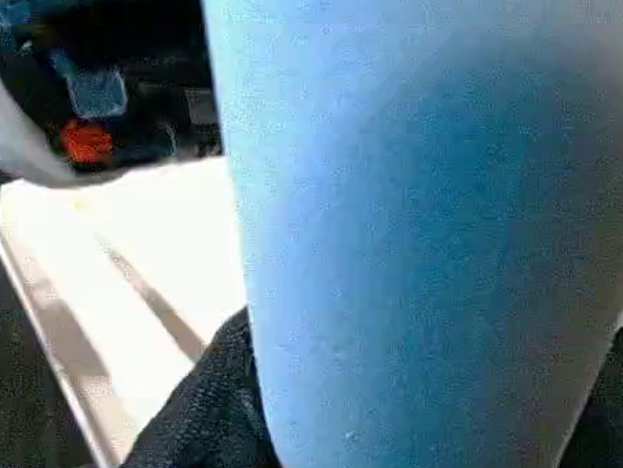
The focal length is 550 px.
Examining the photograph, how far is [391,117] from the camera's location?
0.128ft

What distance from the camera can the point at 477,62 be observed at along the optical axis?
36mm

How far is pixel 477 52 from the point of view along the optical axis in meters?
0.036

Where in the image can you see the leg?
[462,211]

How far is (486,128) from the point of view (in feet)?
0.126

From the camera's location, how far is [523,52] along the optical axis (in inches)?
1.41
